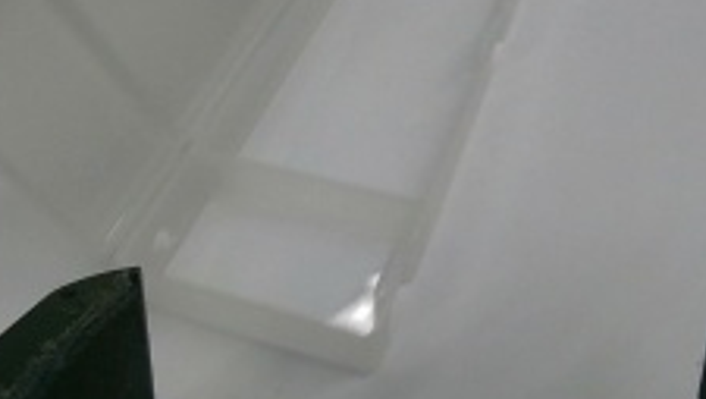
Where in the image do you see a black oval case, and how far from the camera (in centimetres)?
I don't see the black oval case anywhere in the frame.
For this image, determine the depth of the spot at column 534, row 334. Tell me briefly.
Looks like 17.2 cm.
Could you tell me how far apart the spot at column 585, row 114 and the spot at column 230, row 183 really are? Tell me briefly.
Around 11.6 cm.
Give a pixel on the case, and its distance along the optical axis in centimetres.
column 331, row 136, 22.4 cm
